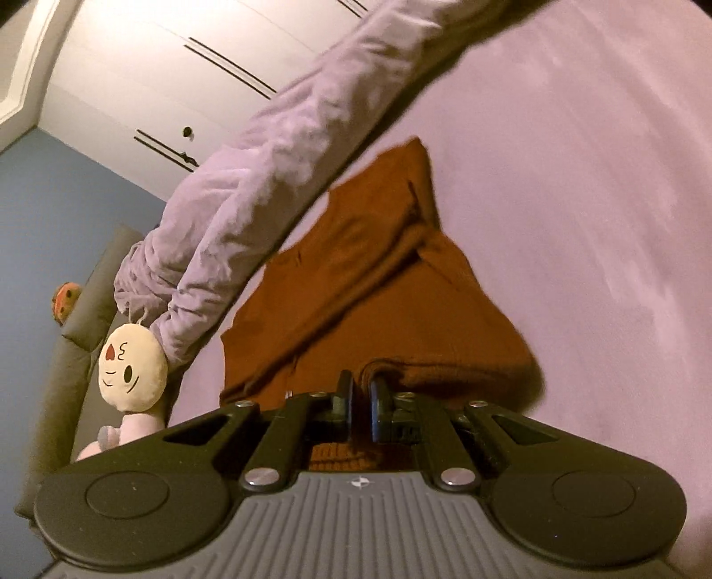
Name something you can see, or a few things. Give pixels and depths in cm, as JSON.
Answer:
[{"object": "grey headboard", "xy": [85, 338], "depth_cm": 118.7}, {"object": "cream plush toy", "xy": [132, 373], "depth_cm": 74.4}]

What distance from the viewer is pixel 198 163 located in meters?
2.076

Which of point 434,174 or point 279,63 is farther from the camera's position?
point 279,63

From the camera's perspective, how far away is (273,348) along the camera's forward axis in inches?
16.47

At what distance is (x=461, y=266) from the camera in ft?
0.791

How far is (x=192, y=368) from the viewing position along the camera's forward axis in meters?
0.784

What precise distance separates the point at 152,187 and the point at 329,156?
2380 mm

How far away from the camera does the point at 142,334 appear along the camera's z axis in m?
0.799

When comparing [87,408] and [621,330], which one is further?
[87,408]

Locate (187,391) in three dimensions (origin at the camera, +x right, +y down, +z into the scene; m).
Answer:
(-0.442, 0.230, 0.745)

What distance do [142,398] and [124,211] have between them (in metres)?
1.959

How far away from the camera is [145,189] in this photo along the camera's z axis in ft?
7.099

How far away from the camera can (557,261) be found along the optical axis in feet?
0.588

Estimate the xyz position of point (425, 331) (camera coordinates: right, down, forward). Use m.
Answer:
(0.047, 0.022, 0.241)

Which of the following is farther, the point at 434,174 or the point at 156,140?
the point at 156,140

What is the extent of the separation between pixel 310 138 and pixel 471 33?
13.00 inches

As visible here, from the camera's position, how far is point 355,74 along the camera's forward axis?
0.444m

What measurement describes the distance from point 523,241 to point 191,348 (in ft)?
2.757
